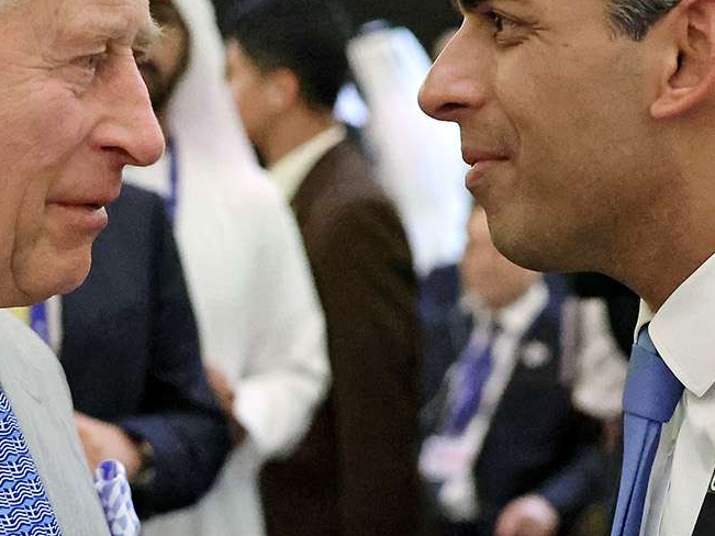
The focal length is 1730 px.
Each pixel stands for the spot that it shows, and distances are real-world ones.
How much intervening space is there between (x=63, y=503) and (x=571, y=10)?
0.71m

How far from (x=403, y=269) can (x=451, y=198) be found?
77.3 inches

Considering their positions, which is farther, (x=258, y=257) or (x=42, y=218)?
(x=258, y=257)

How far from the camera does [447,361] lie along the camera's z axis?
5.74 meters

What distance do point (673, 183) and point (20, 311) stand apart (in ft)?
4.54

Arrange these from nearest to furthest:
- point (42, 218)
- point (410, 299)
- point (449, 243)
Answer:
point (42, 218) → point (410, 299) → point (449, 243)

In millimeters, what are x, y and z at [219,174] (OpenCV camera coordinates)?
(-297, -201, 3702)

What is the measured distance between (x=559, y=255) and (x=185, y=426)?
1.36 m

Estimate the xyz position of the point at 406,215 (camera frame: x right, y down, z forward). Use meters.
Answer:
(0.18, -0.19, 6.34)

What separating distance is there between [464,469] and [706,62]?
11.1ft

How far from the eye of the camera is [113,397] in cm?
310

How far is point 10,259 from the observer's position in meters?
1.54

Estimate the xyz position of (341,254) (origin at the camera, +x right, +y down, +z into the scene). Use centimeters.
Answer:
(-4, -4, 443)

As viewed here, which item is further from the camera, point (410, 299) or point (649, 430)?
point (410, 299)

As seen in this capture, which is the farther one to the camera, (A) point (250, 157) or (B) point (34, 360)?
(A) point (250, 157)

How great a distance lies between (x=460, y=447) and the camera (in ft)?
16.6

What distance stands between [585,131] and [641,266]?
153mm

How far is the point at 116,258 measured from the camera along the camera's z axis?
10.3 feet

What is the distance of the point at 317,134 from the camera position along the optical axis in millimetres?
4664

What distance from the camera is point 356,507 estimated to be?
4.42m

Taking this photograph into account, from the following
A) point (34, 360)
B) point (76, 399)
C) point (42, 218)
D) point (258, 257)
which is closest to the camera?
point (42, 218)

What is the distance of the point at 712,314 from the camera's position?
1.69 meters

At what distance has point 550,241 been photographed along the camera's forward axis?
1.81 meters
